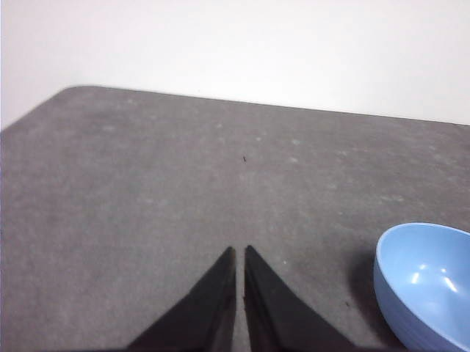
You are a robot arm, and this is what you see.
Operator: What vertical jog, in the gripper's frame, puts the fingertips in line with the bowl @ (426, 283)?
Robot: 12.1 cm down
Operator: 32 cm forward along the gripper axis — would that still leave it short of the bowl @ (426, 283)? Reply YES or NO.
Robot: NO
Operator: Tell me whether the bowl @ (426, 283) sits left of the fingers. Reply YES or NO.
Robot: NO
